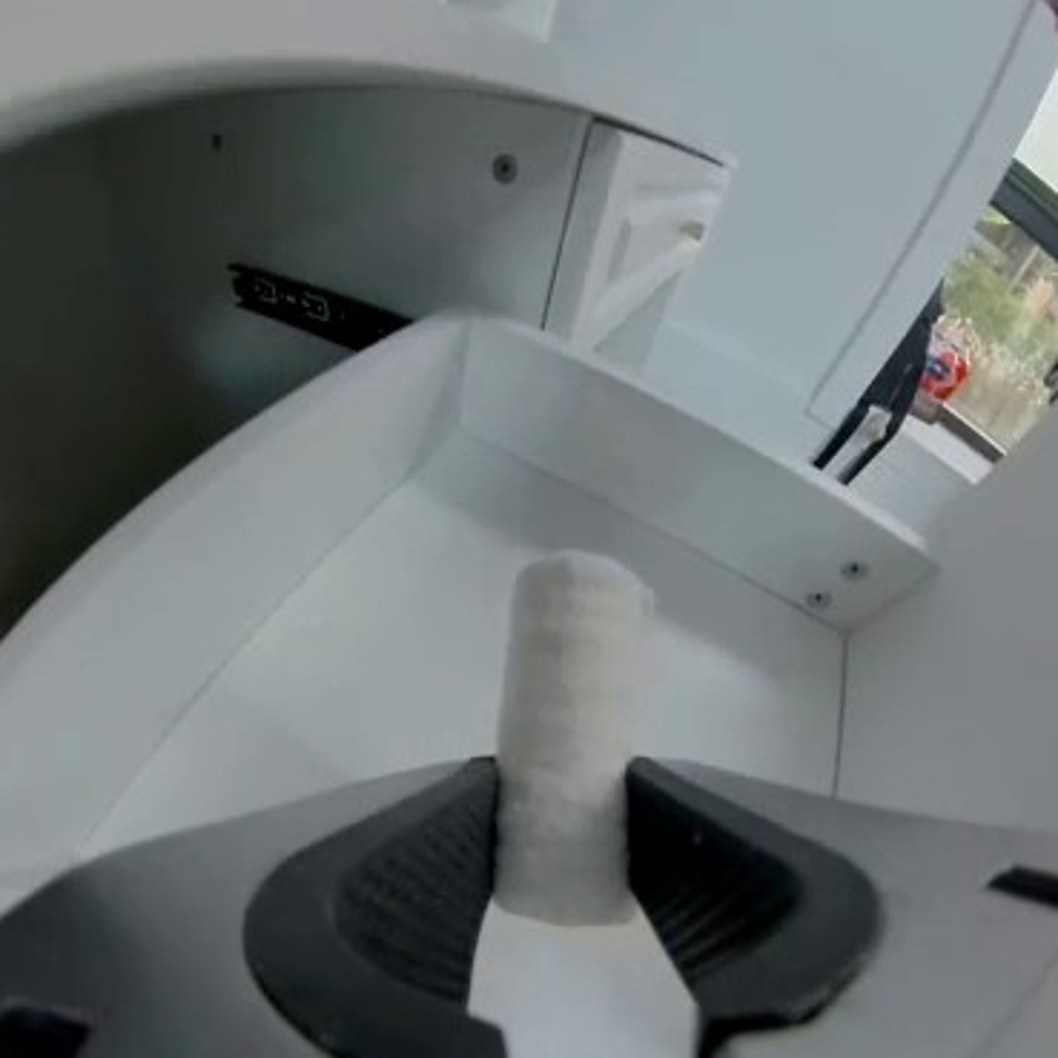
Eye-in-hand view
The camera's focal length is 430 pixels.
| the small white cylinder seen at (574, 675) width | 3 centimeters |
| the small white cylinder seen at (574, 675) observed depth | 11 centimeters |
